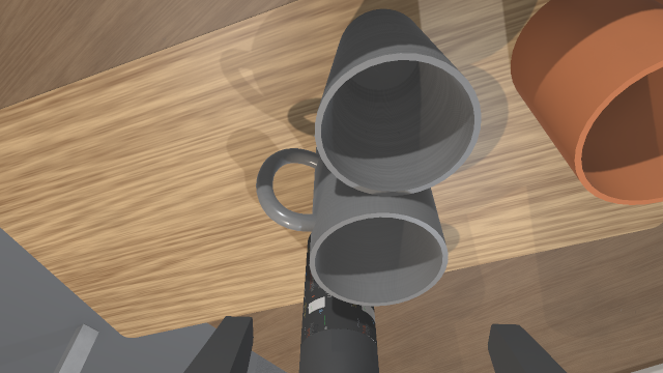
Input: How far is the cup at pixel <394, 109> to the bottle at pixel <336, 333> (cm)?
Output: That's roughly 14.9 centimeters.
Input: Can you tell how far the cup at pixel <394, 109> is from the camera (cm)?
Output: Estimated at 27.5 centimeters.
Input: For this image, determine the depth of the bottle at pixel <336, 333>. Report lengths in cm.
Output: Maybe 29.0 centimeters.
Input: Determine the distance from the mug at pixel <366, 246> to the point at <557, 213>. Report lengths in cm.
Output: Somewhere around 17.5 centimeters.
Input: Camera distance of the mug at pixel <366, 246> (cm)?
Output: Somewhere near 30.3 centimeters.
